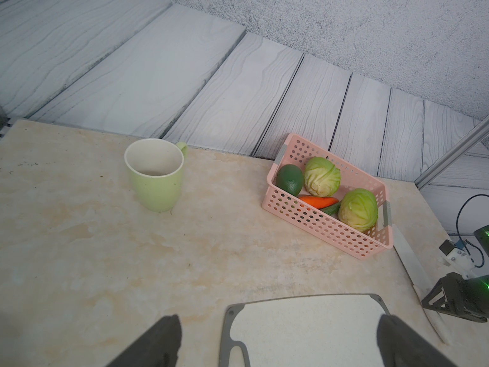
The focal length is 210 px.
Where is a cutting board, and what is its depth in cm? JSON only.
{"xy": [300, 336], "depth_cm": 34.5}
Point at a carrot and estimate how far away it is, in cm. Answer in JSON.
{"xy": [321, 202], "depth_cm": 51.0}
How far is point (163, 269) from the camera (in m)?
0.33
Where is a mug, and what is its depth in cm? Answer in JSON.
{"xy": [155, 157], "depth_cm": 36.0}
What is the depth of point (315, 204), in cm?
49.6
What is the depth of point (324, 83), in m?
0.49
